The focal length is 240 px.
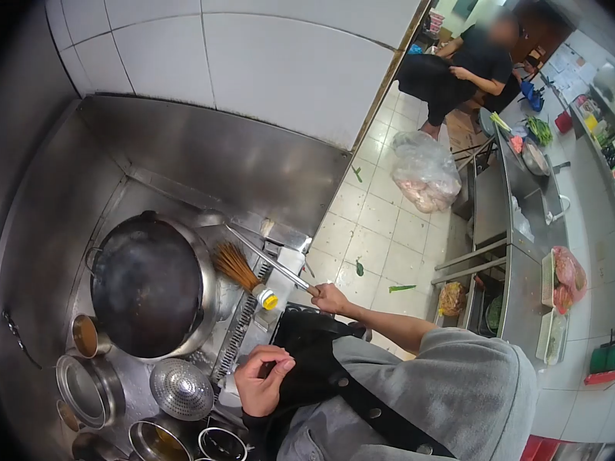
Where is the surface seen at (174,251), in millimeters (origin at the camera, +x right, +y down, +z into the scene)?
(-423, 65, 664)

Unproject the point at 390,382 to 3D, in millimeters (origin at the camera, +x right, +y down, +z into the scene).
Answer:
(91, 171, 214)

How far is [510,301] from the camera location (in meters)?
0.76

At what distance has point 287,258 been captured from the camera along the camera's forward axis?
80.4 cm

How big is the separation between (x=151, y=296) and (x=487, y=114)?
2.71m

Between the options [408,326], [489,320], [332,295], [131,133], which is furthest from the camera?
[489,320]

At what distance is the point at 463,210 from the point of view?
180.2 cm

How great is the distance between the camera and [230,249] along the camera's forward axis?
79.4 centimetres

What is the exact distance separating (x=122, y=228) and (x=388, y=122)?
252.7cm

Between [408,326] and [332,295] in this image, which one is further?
[332,295]

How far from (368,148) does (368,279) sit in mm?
1220

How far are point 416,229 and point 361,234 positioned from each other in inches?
19.42

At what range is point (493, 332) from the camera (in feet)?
3.06

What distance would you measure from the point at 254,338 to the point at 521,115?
10.863ft

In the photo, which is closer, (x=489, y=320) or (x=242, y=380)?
(x=242, y=380)

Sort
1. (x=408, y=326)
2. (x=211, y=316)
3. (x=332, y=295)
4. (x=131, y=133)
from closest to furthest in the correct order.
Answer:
1. (x=408, y=326)
2. (x=332, y=295)
3. (x=211, y=316)
4. (x=131, y=133)

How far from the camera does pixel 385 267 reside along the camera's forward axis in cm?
167.0

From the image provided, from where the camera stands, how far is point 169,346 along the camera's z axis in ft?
2.14

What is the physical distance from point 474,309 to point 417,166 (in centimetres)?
116.2

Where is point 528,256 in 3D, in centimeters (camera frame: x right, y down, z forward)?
(120.8, 13.6, 86.4)

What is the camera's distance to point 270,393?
291mm

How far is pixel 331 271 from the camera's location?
1.64 m
